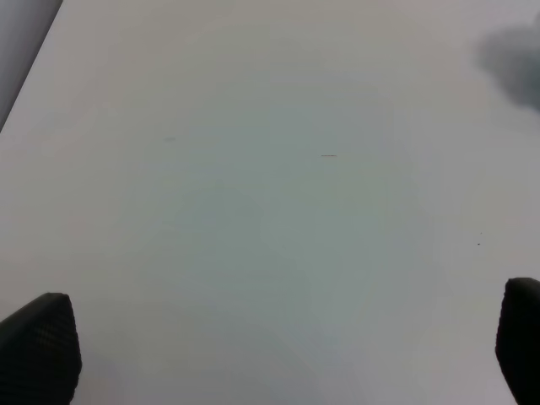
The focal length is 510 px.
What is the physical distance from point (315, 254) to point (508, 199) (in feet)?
0.554

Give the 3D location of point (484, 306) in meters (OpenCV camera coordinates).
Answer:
(0.154, 0.075, 0.377)

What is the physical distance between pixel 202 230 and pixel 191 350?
93mm

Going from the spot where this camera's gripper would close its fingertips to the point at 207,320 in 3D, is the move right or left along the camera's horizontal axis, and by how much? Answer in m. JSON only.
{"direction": "left", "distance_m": 0.050}

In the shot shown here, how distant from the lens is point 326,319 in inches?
14.50

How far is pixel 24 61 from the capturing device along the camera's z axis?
1.669 feet

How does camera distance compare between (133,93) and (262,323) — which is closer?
(262,323)

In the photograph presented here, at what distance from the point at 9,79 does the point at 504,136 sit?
459mm

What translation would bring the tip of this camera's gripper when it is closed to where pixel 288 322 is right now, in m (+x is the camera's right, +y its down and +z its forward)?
(0.008, 0.057, 0.247)

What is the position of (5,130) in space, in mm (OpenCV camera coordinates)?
(-231, -63, 450)

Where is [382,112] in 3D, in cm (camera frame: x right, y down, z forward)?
(10.1, -8.3, 47.2)

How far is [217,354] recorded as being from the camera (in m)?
0.354

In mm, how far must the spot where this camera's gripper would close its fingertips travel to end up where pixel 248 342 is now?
249

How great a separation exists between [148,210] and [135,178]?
34 millimetres

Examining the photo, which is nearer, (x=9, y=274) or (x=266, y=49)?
(x=9, y=274)

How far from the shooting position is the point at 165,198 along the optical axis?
1.372ft

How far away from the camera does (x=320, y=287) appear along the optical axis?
14.99 inches

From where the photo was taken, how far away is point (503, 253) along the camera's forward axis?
400 millimetres

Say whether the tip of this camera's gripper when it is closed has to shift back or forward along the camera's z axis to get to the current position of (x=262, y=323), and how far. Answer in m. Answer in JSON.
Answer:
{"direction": "forward", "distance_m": 0.246}

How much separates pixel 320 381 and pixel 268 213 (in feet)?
0.441

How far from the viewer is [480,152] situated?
0.450 metres

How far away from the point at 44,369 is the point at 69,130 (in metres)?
0.384

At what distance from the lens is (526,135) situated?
18.13 inches

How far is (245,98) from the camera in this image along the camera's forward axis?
0.477 meters
